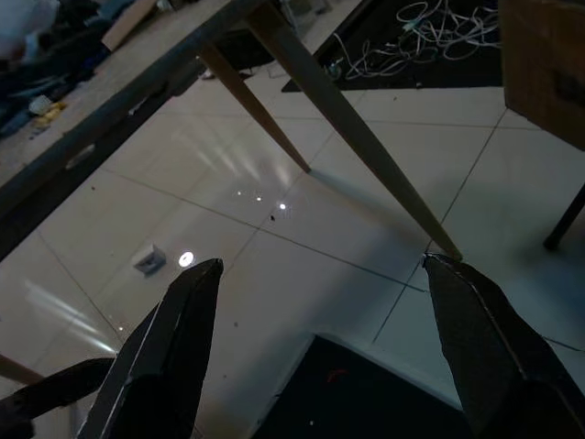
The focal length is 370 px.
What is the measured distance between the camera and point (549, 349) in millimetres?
71

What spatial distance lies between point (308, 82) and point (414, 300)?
61.9cm

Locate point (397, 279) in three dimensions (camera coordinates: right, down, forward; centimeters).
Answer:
(28.7, 16.3, 101.6)

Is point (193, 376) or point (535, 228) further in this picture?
point (535, 228)

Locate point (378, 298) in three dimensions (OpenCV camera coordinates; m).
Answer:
(0.231, 0.212, 1.001)

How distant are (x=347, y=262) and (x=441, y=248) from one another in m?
0.28

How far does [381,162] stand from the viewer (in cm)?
75.3

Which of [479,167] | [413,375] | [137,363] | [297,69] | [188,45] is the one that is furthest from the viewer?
[479,167]

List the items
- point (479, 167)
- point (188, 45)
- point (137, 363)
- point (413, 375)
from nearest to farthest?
1. point (137, 363)
2. point (188, 45)
3. point (413, 375)
4. point (479, 167)

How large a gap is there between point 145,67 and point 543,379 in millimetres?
463

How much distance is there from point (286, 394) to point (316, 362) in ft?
0.35

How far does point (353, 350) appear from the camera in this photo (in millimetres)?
927

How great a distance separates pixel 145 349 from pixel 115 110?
1.399 feet

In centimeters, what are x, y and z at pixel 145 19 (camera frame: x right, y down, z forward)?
(-23.7, -32.3, 59.2)

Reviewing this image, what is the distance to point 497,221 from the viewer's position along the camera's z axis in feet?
3.28

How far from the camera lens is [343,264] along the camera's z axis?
45.20 inches

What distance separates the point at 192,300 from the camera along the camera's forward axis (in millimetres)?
83

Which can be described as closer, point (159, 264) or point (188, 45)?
point (188, 45)

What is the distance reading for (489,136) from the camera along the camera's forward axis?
1.17 metres

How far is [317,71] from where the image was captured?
0.60m

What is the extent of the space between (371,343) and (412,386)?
13.8 centimetres

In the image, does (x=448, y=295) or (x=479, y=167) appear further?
(x=479, y=167)

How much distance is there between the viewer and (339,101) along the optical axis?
2.129 ft
